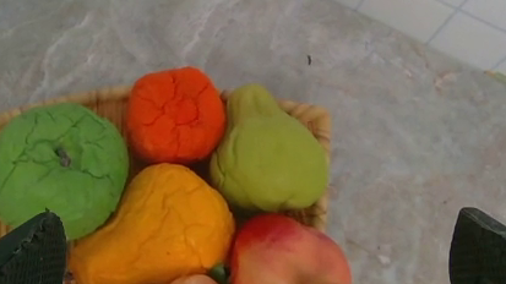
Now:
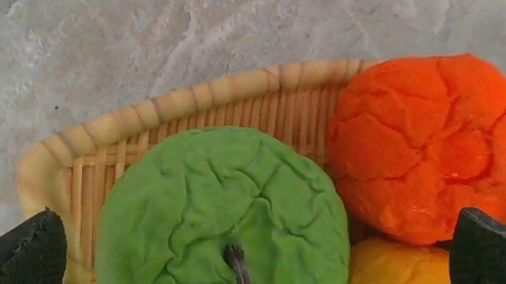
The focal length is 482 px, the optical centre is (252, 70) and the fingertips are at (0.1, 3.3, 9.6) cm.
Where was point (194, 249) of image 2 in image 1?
[38, 144]
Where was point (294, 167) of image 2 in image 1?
[93, 117]
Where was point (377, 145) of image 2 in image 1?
[140, 109]
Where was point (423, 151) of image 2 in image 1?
[162, 109]
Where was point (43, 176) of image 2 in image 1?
out of view
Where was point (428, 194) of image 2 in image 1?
[166, 130]
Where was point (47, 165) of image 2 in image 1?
out of view
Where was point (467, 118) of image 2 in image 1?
[184, 93]
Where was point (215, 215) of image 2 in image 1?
[50, 131]
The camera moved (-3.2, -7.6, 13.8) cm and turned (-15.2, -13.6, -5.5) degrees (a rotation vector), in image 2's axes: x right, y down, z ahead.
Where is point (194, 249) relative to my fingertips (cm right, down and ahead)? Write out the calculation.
Match in image 1: (38, 144)
Lens distortion: small
Corrected for the turn = (38, 144) rotated by (15.2, 13.6, 5.5) degrees = (165, 0)
Disparity in y = 0 - 249 = -249 px
Pixels from centre = 0 - 70 = -70 px
Depth = (focal length · move down - pixels from centre · move ahead) / disparity = (482 · (-7.6) - (-70) · 13.8) / (-249) = (-3663.2 - (-966)) / (-249) = -2697.2 / (-249) = 10.8 cm
Right of the camera = (x - centre x) · depth / focal length = (194 - 252) · 10.8 / 482 = -1.3 cm
Down from the camera = (y - centre y) · depth / focal length = (249 - 70) · 10.8 / 482 = 4.0 cm
From the fingertips = (right, down, depth) - fingertips = (-1.3, 4.0, 10.8) - (0.1, 3.3, 9.6) = (-1.4, 0.7, 1.2) cm
Would the fingertips close on that exact spot? maybe
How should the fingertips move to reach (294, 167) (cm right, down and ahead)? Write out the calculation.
Match in image 1: (93, 117)
Lens distortion: small
Corrected for the turn = (93, 117) rotated by (15.2, 13.6, 5.5) degrees = (214, -21)
Disparity in y = -21 - 167 = -188 px
Pixels from centre = -21 - 70 = -91 px
Depth = (focal length · move down - pixels from centre · move ahead) / disparity = (482 · (-7.6) - (-91) · 13.8) / (-188) = (-3663.2 - (-1255.8)) / (-188) = -2407.4 / (-188) = 12.8 cm
Right of the camera = (x - centre x) · depth / focal length = (294 - 252) · 12.8 / 482 = 1.1 cm
Down from the camera = (y - centre y) · depth / focal length = (167 - 70) · 12.8 / 482 = 2.6 cm
From the fingertips = (right, down, depth) - fingertips = (1.1, 2.6, 12.8) - (0.1, 3.3, 9.6) = (1.0, -0.7, 3.2) cm
Would the fingertips close on that exact spot? no
